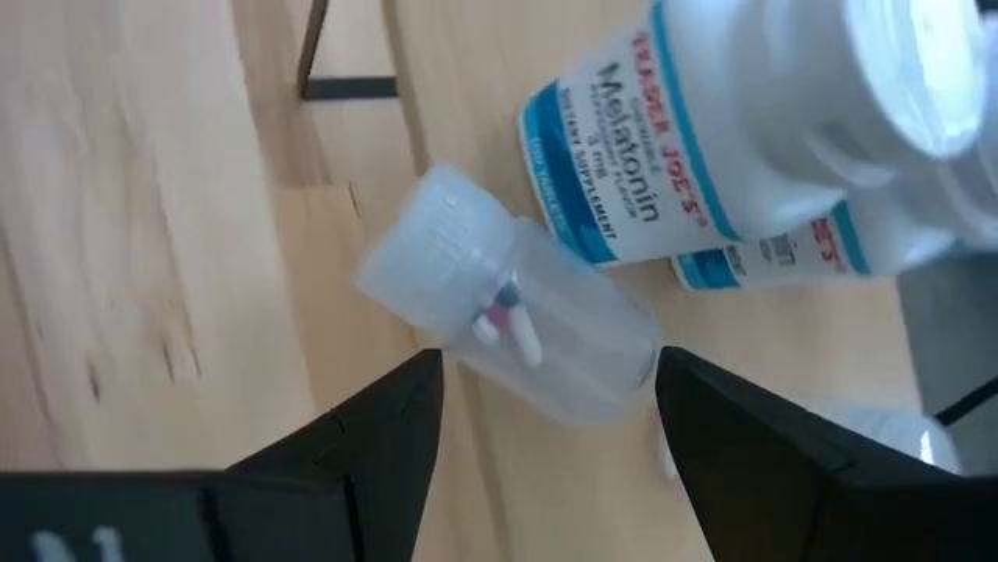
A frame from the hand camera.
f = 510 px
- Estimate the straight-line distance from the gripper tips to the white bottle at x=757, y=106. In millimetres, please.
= 63
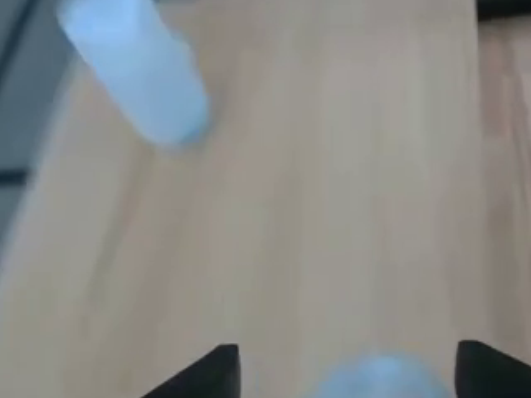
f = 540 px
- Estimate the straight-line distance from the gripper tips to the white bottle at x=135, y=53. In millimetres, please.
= 144
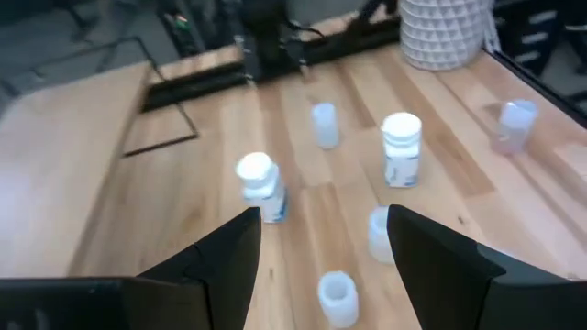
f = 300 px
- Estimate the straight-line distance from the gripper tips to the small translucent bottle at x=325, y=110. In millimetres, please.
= 305
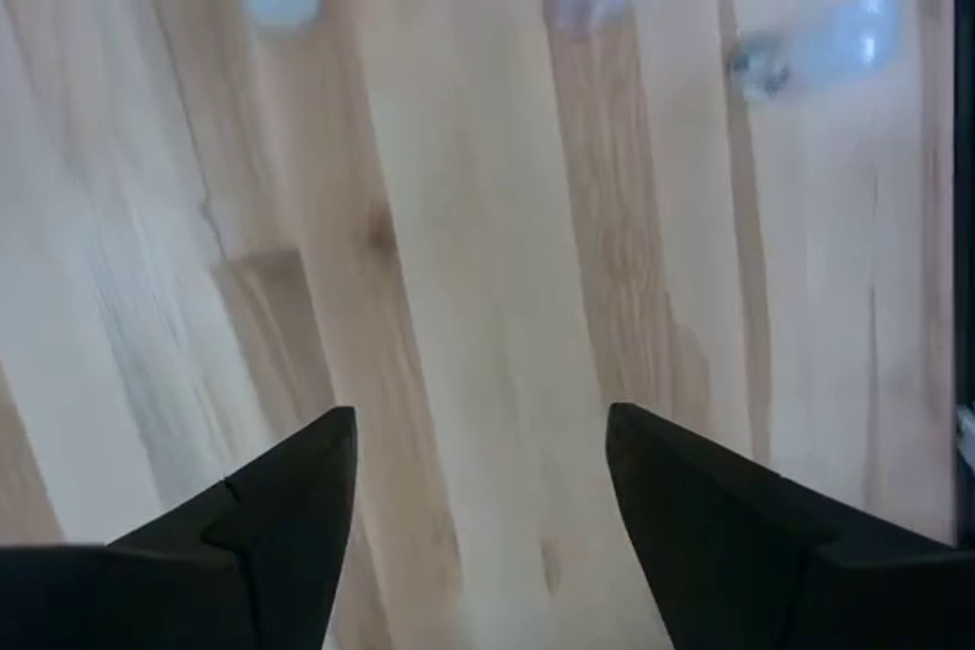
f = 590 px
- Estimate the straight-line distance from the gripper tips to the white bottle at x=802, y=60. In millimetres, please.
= 305
